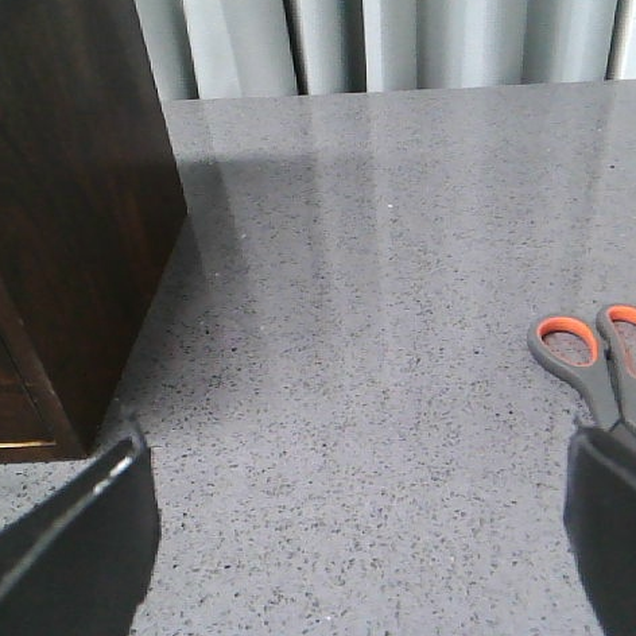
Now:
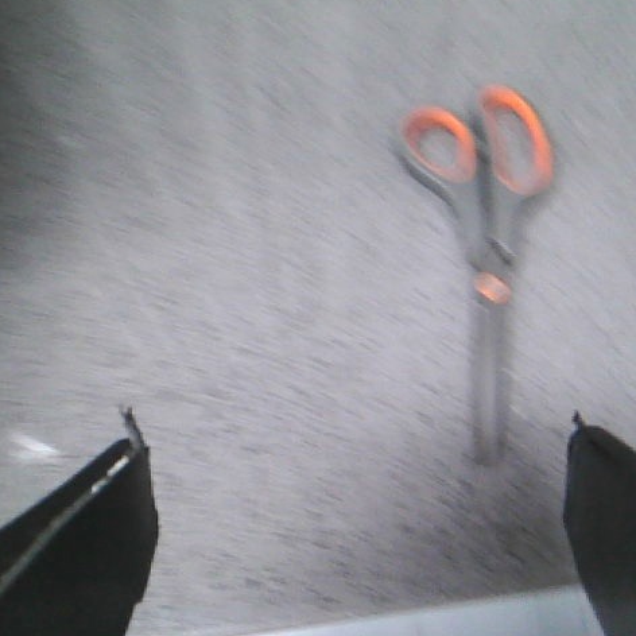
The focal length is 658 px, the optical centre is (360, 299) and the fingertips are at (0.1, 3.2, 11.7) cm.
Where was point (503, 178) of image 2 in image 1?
[628, 370]
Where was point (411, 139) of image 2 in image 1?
[541, 338]
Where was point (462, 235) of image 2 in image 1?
[590, 412]
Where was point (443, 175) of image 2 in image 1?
[571, 362]
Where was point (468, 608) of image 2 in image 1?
out of view
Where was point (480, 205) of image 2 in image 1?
[608, 389]
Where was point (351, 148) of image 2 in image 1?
[486, 343]
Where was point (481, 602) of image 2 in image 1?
out of view
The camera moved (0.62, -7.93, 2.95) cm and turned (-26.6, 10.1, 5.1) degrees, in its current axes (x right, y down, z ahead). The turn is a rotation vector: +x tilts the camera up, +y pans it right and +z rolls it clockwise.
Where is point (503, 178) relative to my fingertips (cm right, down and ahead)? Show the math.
Same point in image 1: (628, 370)
Lens distortion: small
Corrected for the turn = (628, 370) rotated by (26.6, -10.1, -5.1) degrees = (503, 38)
Parallax in y = 38 - 178 = -140 px
Pixels from centre = 38 - 299 = -261 px
Depth = (focal length * move down - pixels from centre * move ahead) / parallax = (658 * (-7.93) - (-261) * 2.95) / (-140) = (-5217.94 - (-769.95)) / (-140) = -4447.99 / (-140) = 31.8 cm
Right of the camera = (x - centre x) * depth / focal length = (503 - 360) * 31.8 / 658 = 6.9 cm
Down from the camera = (y - centre y) * depth / focal length = (178 - 299) * 31.8 / 658 = -5.8 cm
Offset = (right, down, depth) - fingertips = (6.9, -5.8, 31.8) - (0.1, 3.2, 11.7) = (6.8, -9.0, 20.1) cm
Between the fingers? no
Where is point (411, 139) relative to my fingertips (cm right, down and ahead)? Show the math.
Same point in image 1: (541, 338)
Lens distortion: small
Corrected for the turn = (541, 338) rotated by (26.6, -10.1, -5.1) degrees = (418, 8)
Parallax in y = 8 - 139 = -131 px
Pixels from centre = 8 - 299 = -291 px
Depth = (focal length * move down - pixels from centre * move ahead) / parallax = (658 * (-7.93) - (-291) * 2.95) / (-131) = (-5217.94 - (-858.45)) / (-131) = -4359.49 / (-131) = 33.3 cm
Right of the camera = (x - centre x) * depth / focal length = (411 - 360) * 33.3 / 658 = 2.6 cm
Down from the camera = (y - centre y) * depth / focal length = (139 - 299) * 33.3 / 658 = -8.1 cm
Offset = (right, down, depth) - fingertips = (2.6, -8.1, 33.3) - (0.1, 3.2, 11.7) = (2.5, -11.3, 21.6) cm
Between the fingers? no
